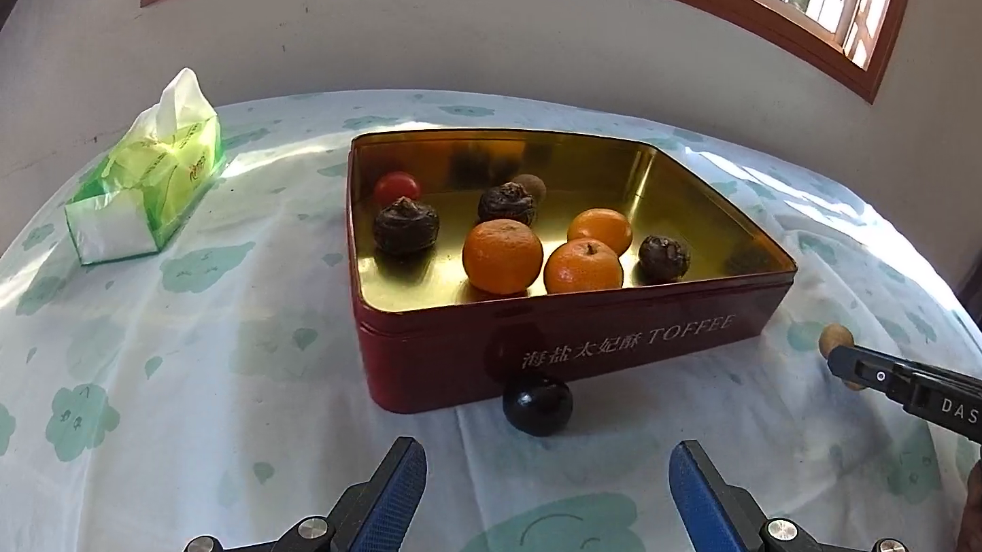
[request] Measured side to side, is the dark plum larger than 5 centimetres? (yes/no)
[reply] No
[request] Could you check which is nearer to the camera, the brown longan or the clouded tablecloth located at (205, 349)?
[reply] The clouded tablecloth
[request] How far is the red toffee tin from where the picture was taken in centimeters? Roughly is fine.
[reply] Approximately 17 centimetres
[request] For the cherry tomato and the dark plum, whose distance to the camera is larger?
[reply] The cherry tomato
